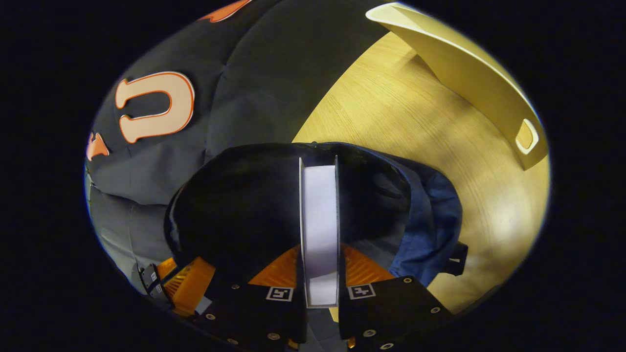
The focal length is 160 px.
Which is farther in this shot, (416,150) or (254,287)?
(416,150)

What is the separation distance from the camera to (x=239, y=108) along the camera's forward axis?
0.35 meters

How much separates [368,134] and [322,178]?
24.3 cm

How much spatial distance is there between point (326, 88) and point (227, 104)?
31.2cm

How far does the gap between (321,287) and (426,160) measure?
26.2cm

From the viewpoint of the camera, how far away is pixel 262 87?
13.15 inches

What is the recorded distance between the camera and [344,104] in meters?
0.38

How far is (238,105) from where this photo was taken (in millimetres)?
347

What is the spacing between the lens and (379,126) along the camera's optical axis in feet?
0.97

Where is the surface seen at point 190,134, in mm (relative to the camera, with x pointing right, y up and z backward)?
(-378, 157, -347)

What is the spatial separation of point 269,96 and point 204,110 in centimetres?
19.4

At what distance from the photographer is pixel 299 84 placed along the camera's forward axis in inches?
14.87

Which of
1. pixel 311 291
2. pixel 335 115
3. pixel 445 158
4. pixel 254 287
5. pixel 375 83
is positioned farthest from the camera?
pixel 335 115

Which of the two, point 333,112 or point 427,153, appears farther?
point 333,112

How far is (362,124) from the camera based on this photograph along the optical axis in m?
0.34

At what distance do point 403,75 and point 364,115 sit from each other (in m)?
0.16

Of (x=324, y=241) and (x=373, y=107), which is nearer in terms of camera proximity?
(x=324, y=241)

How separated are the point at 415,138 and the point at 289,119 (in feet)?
1.22

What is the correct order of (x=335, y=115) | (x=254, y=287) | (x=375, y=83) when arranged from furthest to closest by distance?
(x=335, y=115)
(x=375, y=83)
(x=254, y=287)

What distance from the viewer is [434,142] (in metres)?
0.20

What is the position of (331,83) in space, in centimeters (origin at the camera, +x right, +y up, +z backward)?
(5.8, 35.8, -41.9)

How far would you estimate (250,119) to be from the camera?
1.288 ft

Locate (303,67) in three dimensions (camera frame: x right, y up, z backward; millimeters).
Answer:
(-30, 363, -336)
